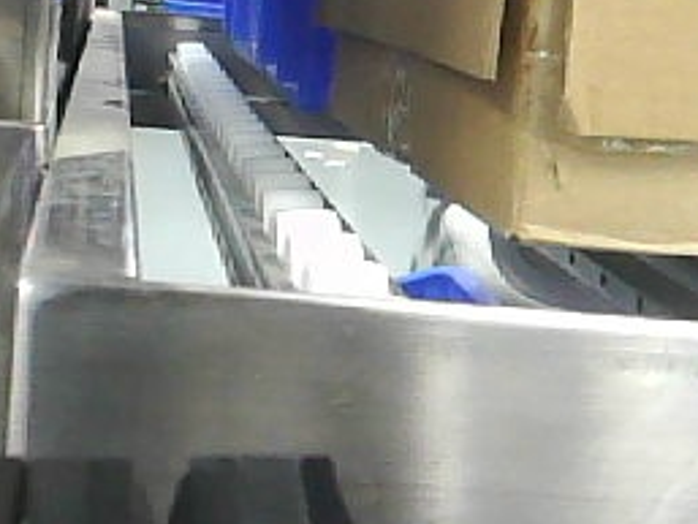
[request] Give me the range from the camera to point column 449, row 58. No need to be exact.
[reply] 43cm
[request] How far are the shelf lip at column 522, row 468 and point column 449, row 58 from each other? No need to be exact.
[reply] 20cm
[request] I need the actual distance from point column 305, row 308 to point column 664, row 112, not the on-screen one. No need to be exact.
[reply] 18cm
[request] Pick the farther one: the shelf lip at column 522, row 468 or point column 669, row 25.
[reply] point column 669, row 25
